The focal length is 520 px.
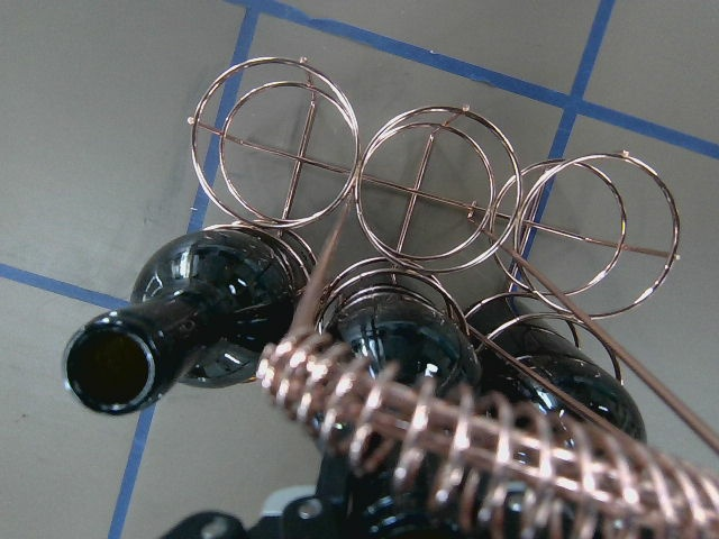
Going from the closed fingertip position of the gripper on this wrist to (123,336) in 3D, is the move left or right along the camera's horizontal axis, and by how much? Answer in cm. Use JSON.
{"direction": "left", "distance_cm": 7.4}

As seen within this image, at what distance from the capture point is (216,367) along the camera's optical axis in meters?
0.221

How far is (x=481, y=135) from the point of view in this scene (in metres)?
0.373

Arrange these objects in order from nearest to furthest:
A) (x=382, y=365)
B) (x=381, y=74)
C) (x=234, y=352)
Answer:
(x=382, y=365) < (x=234, y=352) < (x=381, y=74)

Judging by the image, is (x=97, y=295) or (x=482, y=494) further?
(x=97, y=295)

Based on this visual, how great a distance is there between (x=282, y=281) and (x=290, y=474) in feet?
0.773

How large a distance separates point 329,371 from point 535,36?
31.9cm

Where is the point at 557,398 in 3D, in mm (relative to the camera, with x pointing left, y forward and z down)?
(-86, 233, 59)

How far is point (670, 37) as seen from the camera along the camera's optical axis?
14.37 inches

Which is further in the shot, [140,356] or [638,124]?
[638,124]

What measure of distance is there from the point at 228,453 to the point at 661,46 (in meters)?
0.442

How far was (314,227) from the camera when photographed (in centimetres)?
38.4

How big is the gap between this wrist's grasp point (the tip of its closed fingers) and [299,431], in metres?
0.266

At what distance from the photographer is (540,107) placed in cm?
37.2

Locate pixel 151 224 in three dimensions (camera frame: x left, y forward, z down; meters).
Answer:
(0.160, 0.385, -0.031)

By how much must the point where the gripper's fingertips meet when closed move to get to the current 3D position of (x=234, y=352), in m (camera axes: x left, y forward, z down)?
(0.067, 0.060, -0.024)

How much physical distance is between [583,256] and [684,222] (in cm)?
7.8

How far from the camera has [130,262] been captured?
1.276 feet

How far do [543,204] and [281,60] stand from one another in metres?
0.214

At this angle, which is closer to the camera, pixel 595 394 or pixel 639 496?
pixel 639 496

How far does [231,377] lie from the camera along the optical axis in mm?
228

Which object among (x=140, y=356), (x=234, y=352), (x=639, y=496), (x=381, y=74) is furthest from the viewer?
(x=381, y=74)

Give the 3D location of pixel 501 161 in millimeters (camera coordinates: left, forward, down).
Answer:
(-98, 375, -76)

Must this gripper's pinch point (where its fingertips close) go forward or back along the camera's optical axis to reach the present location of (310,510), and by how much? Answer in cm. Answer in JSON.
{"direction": "back", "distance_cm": 4.8}

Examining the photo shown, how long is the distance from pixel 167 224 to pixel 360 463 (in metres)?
0.303

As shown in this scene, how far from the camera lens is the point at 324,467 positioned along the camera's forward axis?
13.0 centimetres

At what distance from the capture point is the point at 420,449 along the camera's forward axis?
4.80 inches
